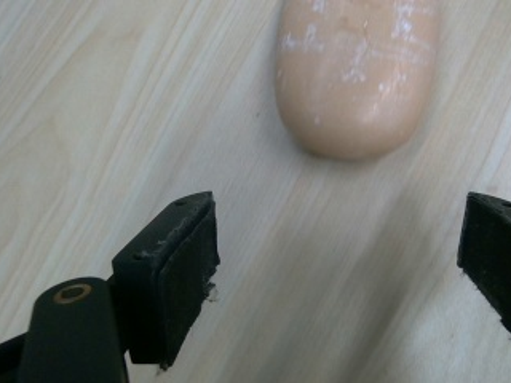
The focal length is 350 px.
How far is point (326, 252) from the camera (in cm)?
13.4
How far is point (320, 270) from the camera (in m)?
0.133
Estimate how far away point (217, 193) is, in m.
0.140
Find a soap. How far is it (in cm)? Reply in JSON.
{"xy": [356, 75], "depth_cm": 11.3}
